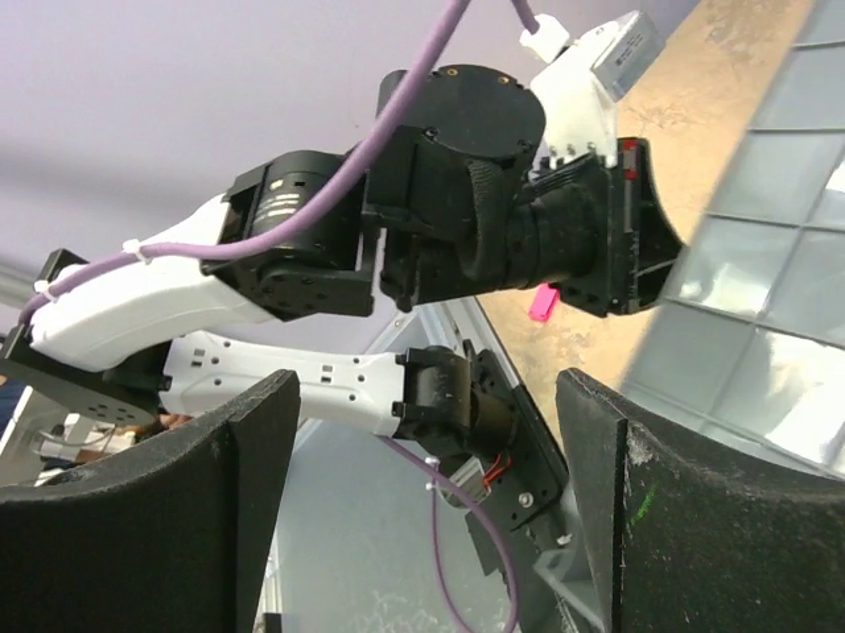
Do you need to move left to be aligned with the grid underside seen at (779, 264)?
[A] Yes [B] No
[B]
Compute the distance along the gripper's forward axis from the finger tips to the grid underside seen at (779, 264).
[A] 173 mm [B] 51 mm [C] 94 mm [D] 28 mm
[C]
